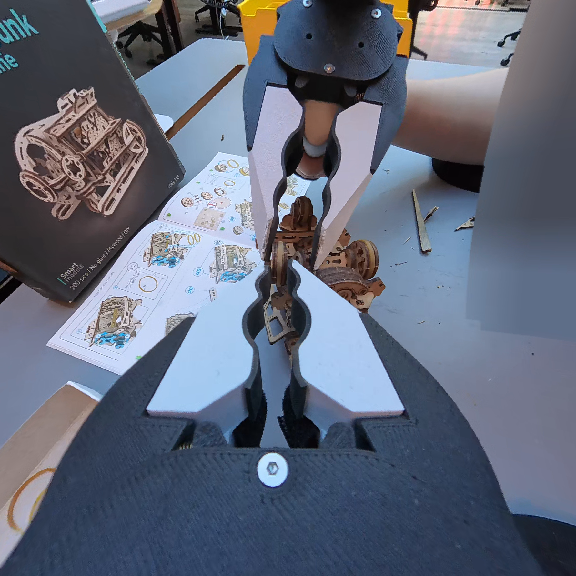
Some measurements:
The range from the camera to the point at (258, 368) is 8 cm.
As for the point at (261, 164) and the point at (146, 75), the farther away is the point at (146, 75).
The camera's distance to the point at (499, 19) is greater than its distance to the point at (154, 175) by 349 cm.
The point at (248, 307) has a depth from the camera of 10 cm.
The estimated distance from the point at (258, 368) to the point at (499, 19) is 608 cm.
